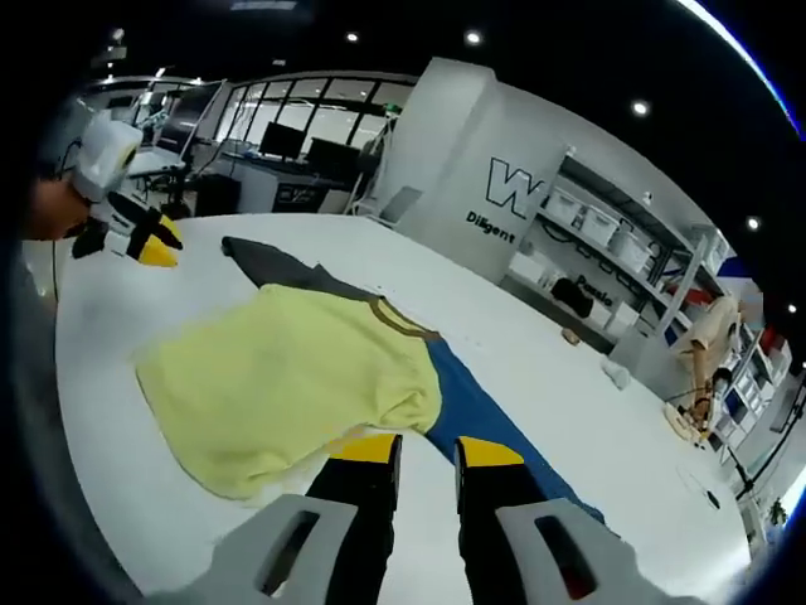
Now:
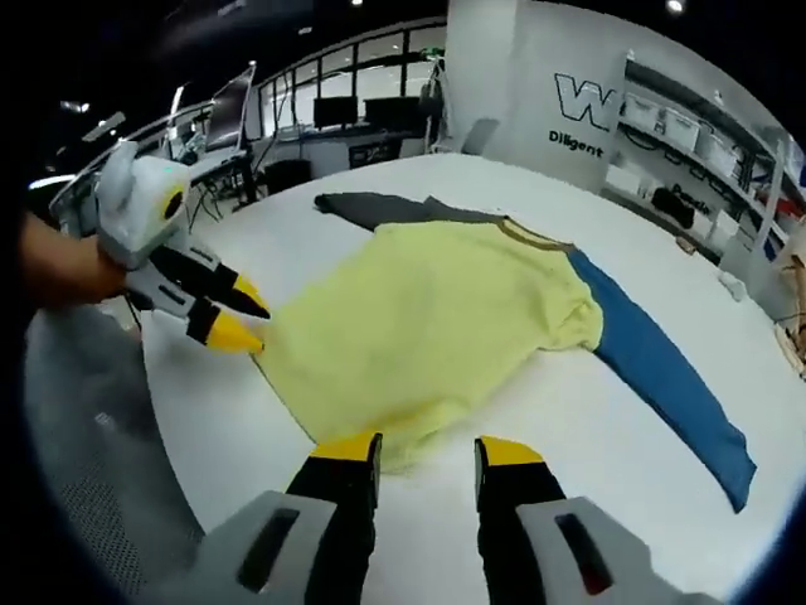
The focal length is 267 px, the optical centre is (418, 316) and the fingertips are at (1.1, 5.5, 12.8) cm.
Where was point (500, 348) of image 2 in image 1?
[325, 419]
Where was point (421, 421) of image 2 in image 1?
[254, 462]
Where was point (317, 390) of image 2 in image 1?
[181, 415]
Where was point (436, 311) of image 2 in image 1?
[281, 378]
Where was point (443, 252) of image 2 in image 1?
[307, 325]
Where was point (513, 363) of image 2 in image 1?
[335, 434]
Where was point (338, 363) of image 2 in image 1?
[199, 399]
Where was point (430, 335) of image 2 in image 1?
[271, 397]
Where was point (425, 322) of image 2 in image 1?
[270, 384]
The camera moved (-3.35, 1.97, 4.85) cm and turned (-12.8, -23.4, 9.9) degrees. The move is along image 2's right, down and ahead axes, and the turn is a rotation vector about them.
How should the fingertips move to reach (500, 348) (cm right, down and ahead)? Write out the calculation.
Match in image 1: (325, 419)
Lens distortion: too large to triangulate
Estimated depth ~ 17.4 cm
Right of the camera ~ 5.6 cm
Down from the camera ~ 2.2 cm
From the fingertips = (right, down, depth) - fingertips = (5.6, 2.2, 17.4) - (1.1, 5.5, 12.8) = (4.5, -3.3, 4.6) cm
Between the fingers? no
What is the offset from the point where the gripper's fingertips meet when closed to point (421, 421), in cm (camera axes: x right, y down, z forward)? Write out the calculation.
Match in image 1: (254, 462)
Lens distortion: too large to triangulate
Estimated depth ~ 13.4 cm
Right of the camera ~ 0.2 cm
Down from the camera ~ 5.6 cm
From the fingertips = (right, down, depth) - fingertips = (0.2, 5.6, 13.4) - (1.1, 5.5, 12.8) = (-0.9, 0.1, 0.6) cm
Between the fingers? maybe
